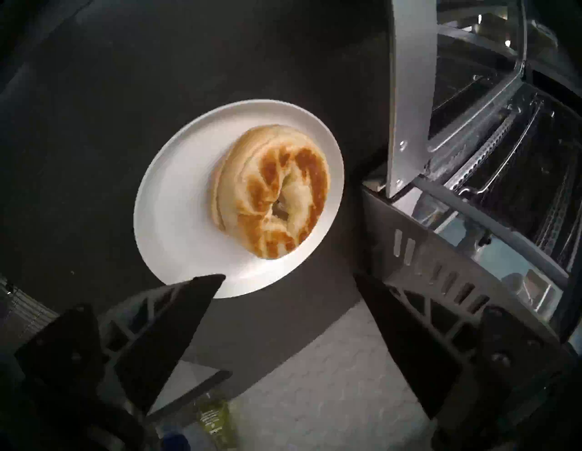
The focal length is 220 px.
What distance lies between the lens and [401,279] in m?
0.267

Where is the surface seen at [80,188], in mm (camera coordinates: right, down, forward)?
(-131, -20, 119)

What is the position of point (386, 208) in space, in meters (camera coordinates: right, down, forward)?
(0.094, -0.011, 0.207)

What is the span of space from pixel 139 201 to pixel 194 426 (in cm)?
56.2

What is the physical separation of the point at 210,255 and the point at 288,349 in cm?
35.0

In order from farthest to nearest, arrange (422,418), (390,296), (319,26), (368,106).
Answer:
(422,418), (368,106), (319,26), (390,296)

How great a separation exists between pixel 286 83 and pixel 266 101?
0.032 metres

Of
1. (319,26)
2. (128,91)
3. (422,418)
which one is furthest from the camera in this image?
(422,418)

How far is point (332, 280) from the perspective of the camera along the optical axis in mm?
362

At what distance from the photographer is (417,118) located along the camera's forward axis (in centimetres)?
14.7

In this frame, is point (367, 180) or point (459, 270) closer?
point (459, 270)

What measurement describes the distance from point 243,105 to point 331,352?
50.5cm

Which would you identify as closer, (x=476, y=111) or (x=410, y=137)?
(x=410, y=137)

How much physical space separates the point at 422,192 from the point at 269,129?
0.147m

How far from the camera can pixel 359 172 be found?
0.251 m

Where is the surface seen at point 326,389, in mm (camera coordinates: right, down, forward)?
(79, 351, 417)

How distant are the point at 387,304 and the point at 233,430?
21.25 inches

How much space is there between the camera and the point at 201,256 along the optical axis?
0.188 metres

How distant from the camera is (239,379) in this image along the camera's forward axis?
15.91 inches

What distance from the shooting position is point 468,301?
17.5cm

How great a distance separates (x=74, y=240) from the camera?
0.131 m

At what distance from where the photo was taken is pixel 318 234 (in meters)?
0.247
